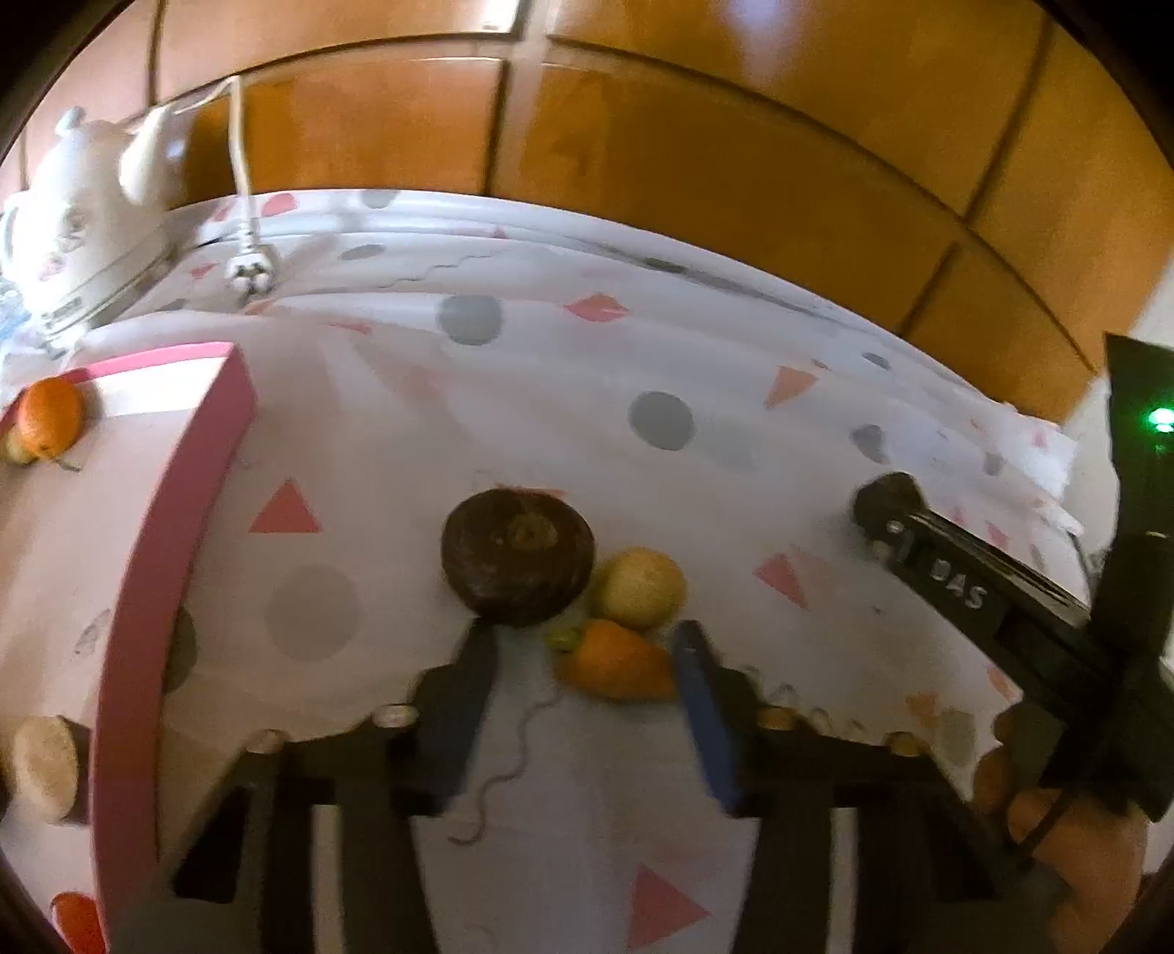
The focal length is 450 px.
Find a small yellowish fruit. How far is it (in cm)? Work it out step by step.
Position in the image: (642, 591)
Edge pixels: (599, 576), (683, 602)
Span in pixels = sqrt((683 - 599)**2 + (602 - 576)**2) = 88 px
Real span ~ 2.6 cm
Depth = focal length * real span / span in pixels = 450 * 2.6 / 88 = 13.3 cm
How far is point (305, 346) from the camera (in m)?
0.160
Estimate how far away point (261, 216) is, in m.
0.223
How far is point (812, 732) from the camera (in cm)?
7.0
